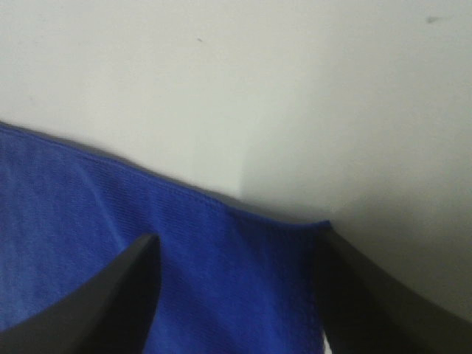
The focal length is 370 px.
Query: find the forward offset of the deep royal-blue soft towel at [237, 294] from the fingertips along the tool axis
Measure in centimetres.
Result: Close to 1.2 centimetres.
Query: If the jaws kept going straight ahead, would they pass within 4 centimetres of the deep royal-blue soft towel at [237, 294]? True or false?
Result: True
